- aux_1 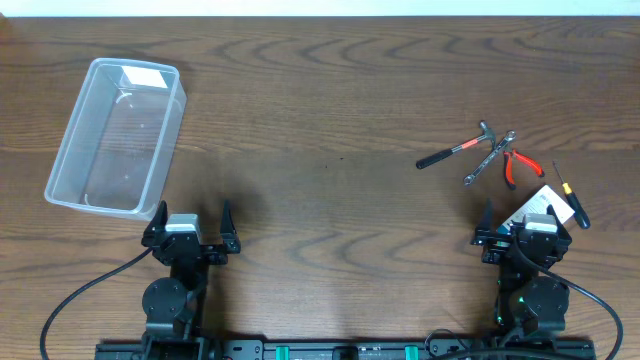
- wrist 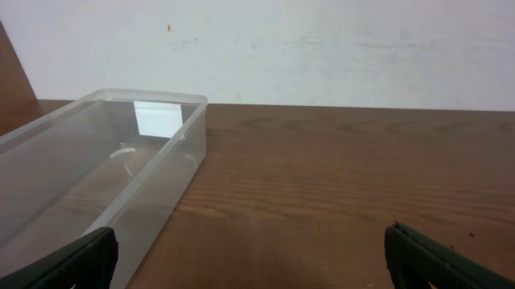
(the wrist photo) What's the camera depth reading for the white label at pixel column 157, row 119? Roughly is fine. The depth is 42 cm.
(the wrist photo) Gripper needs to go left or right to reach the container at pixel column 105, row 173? Left, that's it.
